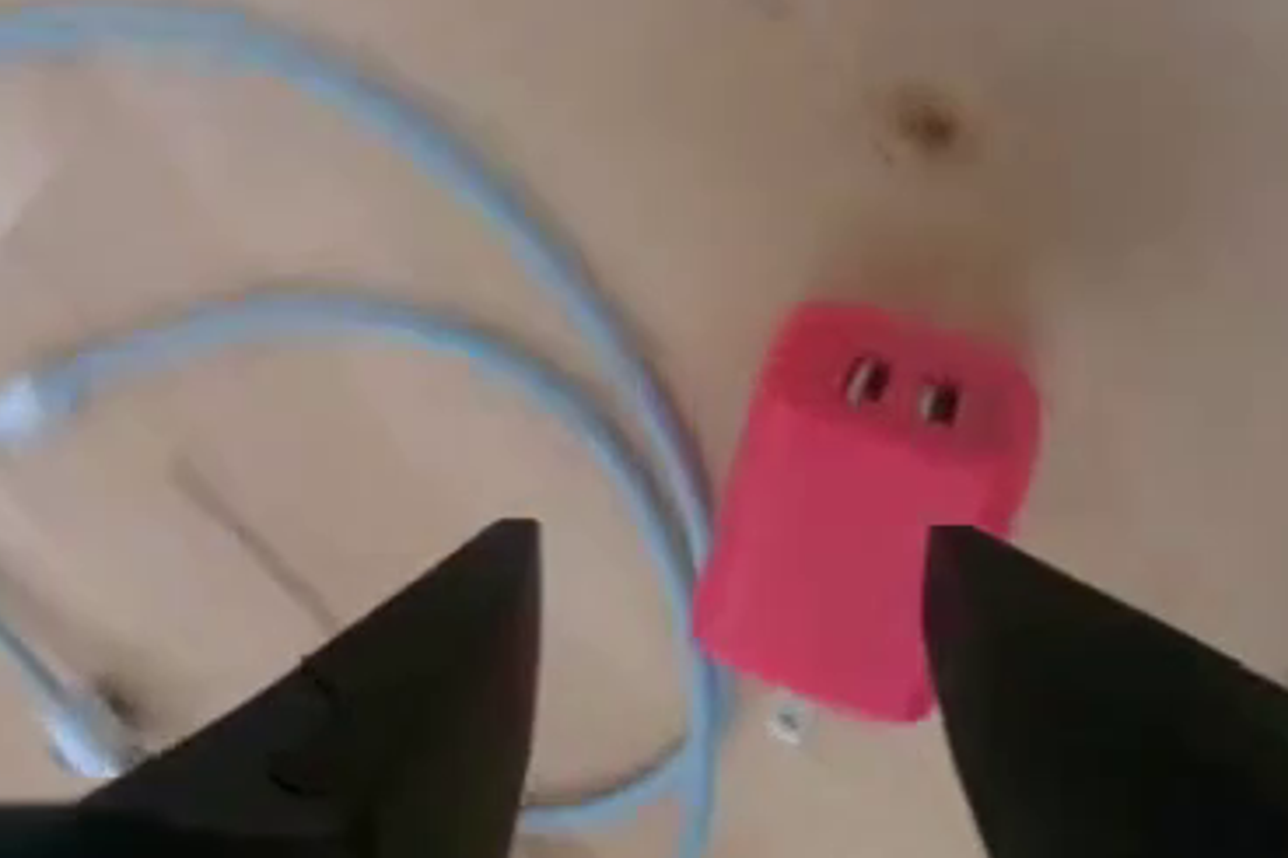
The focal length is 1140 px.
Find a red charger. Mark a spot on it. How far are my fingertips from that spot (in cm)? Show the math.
Where the fingertips would meet: pixel (751, 579), depth ≈ 11.0 cm
Red charger: pixel (890, 443), depth ≈ 13.0 cm
Forward = object depth − fingertip depth = 13.0 − 11.0 = 2.0 cm
Right of the fingertips ≈ 1.8 cm
Down from the fingertips ≈ -1.2 cm
Total distance = √(forward² + right² + down²) = √(2.0² + 1.8² + (-1.2)²) = 2.9 cm
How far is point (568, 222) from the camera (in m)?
0.157
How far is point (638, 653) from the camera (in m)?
0.189
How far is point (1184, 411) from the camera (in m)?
0.144
